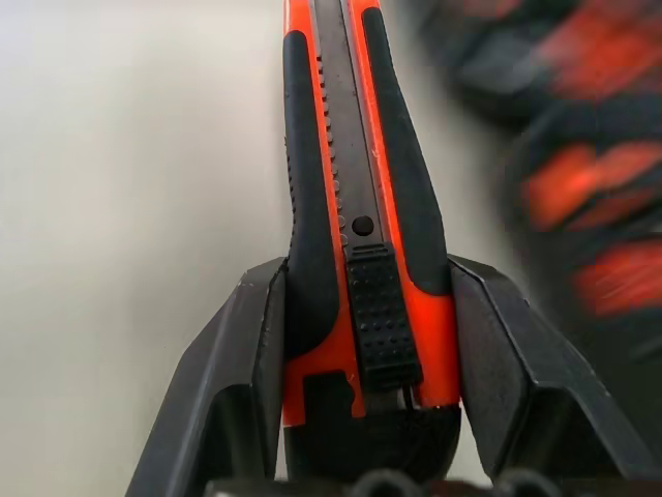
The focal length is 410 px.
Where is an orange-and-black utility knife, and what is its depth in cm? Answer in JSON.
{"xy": [370, 401], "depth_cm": 8.0}
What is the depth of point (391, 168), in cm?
10.0
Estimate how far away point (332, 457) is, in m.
0.078
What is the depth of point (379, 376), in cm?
7.9
